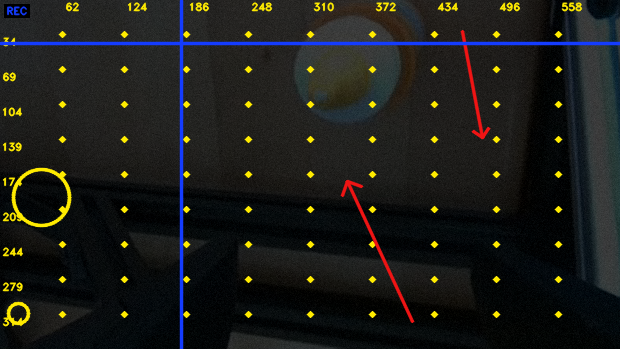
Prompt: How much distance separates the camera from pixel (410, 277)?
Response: 256mm

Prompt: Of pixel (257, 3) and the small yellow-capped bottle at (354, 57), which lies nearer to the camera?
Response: The small yellow-capped bottle at (354, 57)

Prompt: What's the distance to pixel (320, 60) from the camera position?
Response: 129mm

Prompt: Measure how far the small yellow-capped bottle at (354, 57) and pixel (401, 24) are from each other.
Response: 28mm

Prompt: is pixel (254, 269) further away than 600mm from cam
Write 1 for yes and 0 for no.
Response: 0

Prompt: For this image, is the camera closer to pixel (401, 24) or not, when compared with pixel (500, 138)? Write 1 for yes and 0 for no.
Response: 1

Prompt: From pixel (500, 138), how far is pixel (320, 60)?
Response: 126mm

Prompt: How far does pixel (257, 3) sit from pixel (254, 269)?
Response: 139mm

